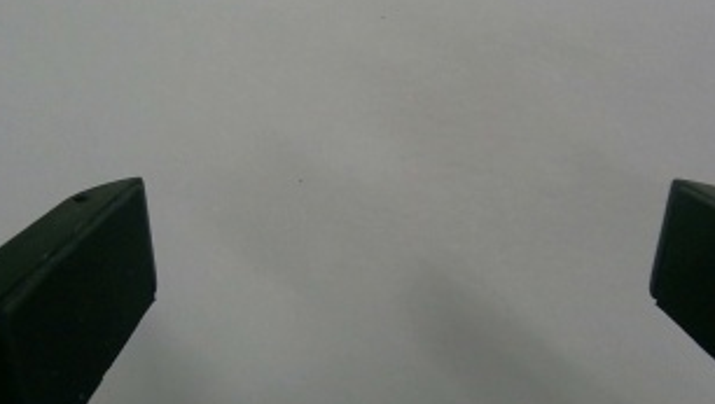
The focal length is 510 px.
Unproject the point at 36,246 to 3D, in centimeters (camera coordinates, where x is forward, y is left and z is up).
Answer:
(6.6, 4.2, -0.6)

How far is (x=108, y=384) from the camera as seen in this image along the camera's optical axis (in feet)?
0.509

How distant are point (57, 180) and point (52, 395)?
146 millimetres

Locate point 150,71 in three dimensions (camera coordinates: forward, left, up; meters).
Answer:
(0.200, 0.083, 0.053)

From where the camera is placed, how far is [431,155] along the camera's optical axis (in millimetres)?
174

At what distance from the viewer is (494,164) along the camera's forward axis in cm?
17.1

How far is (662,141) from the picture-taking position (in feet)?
0.550

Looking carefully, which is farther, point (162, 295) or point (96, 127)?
point (96, 127)

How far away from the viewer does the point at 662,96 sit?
0.174 m

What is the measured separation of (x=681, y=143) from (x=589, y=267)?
0.055 metres

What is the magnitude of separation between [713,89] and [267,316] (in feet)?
0.551

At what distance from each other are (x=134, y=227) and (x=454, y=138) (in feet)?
0.388

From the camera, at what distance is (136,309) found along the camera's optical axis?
8.6 centimetres

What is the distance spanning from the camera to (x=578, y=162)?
168 millimetres

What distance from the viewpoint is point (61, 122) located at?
0.638 feet

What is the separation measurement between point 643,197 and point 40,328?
164 millimetres

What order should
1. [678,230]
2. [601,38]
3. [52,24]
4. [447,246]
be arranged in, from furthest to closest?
1. [52,24]
2. [601,38]
3. [447,246]
4. [678,230]

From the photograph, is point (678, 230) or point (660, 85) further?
point (660, 85)

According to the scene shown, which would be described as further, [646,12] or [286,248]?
[646,12]

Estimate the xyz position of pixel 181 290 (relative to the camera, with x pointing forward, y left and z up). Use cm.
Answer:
(16.5, 5.7, -2.8)

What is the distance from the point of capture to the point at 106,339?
76mm

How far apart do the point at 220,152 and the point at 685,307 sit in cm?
14.6

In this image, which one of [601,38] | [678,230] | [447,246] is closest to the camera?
[678,230]
